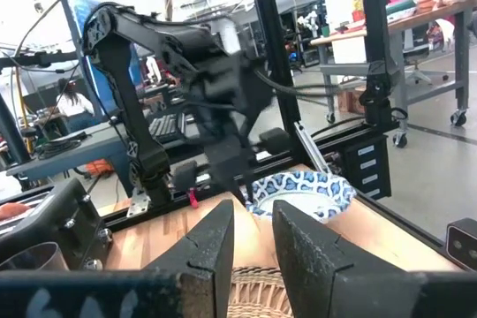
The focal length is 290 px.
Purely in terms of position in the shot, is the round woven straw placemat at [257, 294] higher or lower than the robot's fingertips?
lower
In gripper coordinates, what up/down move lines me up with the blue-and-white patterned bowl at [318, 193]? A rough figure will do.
down: 7 in
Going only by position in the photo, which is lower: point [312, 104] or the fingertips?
the fingertips
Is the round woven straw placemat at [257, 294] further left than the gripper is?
no
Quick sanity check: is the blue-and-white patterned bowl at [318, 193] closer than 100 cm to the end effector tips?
yes
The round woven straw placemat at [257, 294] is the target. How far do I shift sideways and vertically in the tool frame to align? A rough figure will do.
right: 1 in, down: 9 in
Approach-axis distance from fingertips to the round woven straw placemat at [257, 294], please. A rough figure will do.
7 in
